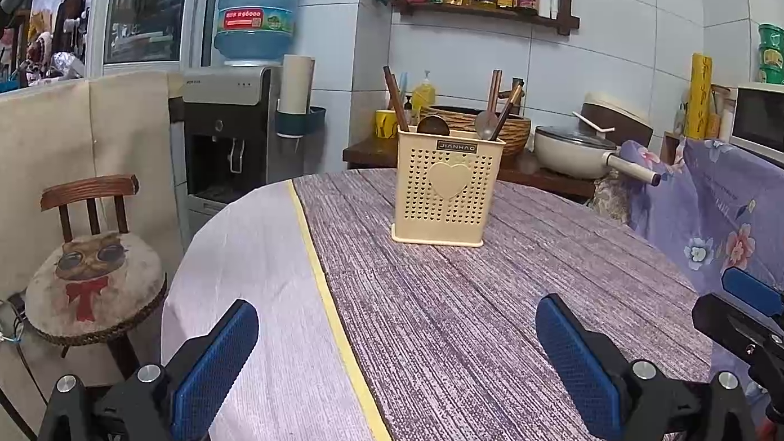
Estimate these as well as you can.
The span of the utensil holder at (446, 174) from edge to edge is 5.2 inches.
Given the utensil holder at (446, 174) and the woven basket at (515, 133), the farther one from the lens is the woven basket.
The distance separating the woven basket at (515, 133) and the utensil holder at (446, 174) is roughly 26.1 inches.
